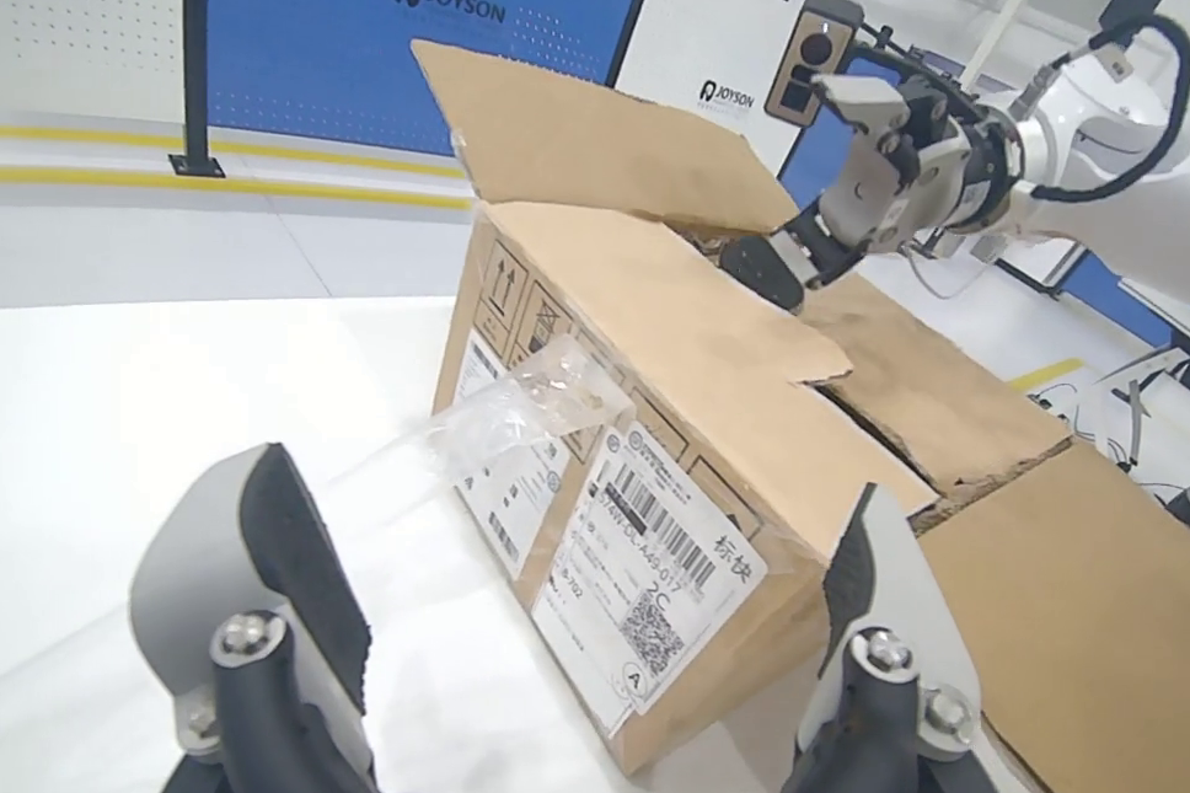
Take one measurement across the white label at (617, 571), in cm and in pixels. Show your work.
Real size ~ 7.9 cm
Edges: (570, 521), (696, 655)
Size in pixels = sqrt((696 - 570)**2 + (655 - 521)**2) = 184 px
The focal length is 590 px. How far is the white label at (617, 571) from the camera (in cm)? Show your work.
Distance from the camera = focal length * real size / size in pixels = 590 * 7.9 / 184 = 25.3 cm
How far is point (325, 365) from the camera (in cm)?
41.1
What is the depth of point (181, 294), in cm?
137.5
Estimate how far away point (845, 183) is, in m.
0.318
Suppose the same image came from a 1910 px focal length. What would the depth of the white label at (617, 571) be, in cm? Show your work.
Distance from the camera = focal length * real size / size in pixels = 1910 * 7.9 / 184 = 82.0 cm
